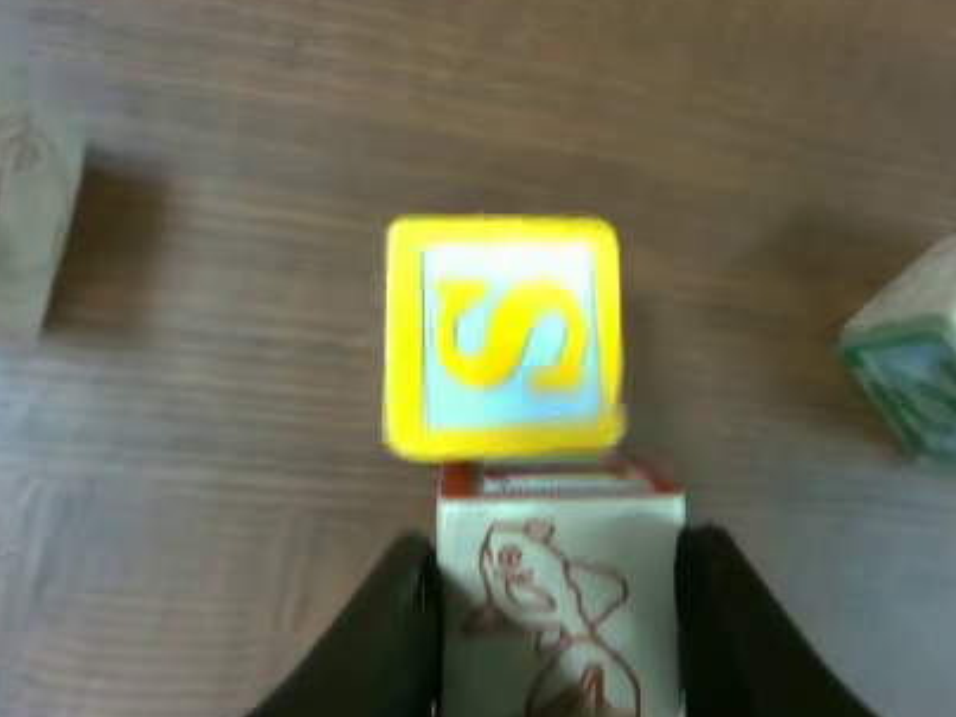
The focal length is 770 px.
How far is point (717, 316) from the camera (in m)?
0.138
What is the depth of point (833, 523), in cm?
13.9
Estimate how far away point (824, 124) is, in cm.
14.9
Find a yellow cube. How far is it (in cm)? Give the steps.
Position in the image: (504, 314)
Edges: (504, 217), (504, 457)
Apparent span = 457 - 217 = 240 px
Real span ≈ 3.1 cm
Distance = focal length · real span / apparent span = 770 · 3.1 / 240 = 9.9 cm
